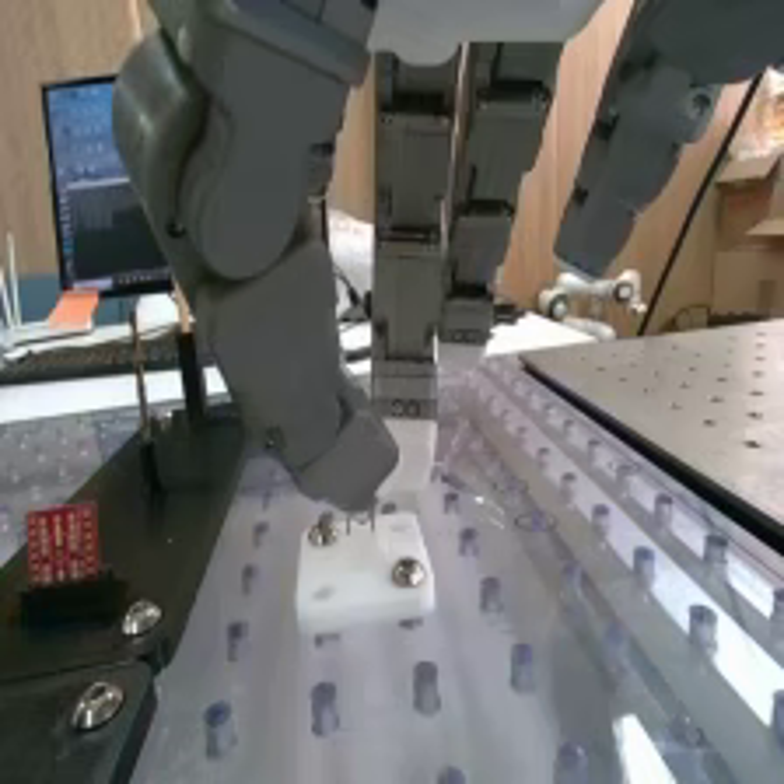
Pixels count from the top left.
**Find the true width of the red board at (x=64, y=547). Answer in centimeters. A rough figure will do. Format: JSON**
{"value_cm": 2}

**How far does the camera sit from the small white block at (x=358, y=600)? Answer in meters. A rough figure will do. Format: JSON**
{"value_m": 0.13}

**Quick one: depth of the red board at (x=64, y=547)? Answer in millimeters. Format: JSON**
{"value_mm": 140}

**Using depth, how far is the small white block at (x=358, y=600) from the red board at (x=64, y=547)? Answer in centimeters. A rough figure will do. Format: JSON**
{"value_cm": 9}

